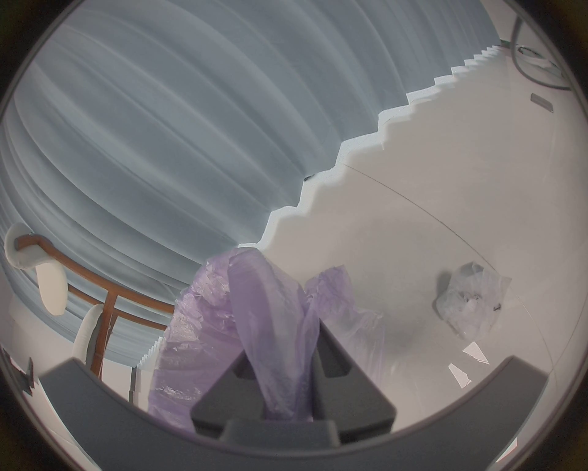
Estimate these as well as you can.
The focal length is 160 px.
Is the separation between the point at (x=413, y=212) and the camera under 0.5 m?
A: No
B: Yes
B
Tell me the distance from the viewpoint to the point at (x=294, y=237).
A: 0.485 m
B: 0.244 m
A
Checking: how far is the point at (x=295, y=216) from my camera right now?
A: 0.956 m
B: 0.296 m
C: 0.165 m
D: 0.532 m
D
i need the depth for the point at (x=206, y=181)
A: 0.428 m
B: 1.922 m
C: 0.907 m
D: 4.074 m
A
